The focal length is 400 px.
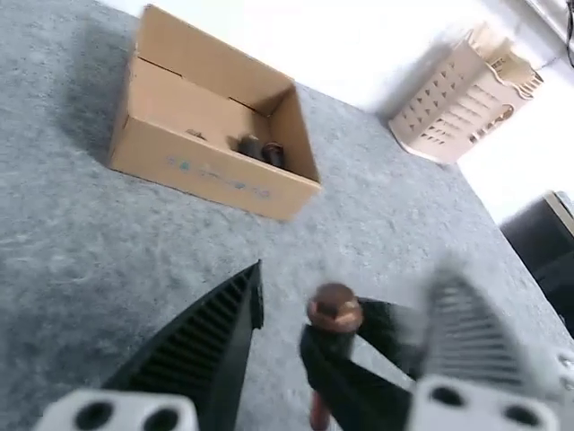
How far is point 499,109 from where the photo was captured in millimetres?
614

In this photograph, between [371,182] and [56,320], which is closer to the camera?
[56,320]

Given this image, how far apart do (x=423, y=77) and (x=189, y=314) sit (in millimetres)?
622

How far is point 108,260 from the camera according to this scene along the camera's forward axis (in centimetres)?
23.8

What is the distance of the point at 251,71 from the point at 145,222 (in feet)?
0.673

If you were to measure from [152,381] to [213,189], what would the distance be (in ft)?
0.758

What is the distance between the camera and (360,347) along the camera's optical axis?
31.3 cm

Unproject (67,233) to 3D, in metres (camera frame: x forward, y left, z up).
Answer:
(0.234, 0.127, -0.011)

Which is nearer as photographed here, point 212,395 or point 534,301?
point 212,395

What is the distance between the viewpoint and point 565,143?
0.878 meters

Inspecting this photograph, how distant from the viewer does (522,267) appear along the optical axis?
0.608 m

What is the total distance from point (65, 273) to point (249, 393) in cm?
12.4

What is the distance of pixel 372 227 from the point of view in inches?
17.09

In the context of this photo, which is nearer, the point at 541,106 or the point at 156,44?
the point at 156,44

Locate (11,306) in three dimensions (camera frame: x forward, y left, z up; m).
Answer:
(0.195, 0.133, -0.044)

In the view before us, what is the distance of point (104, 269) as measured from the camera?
233 millimetres

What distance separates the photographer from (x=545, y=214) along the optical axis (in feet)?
3.759
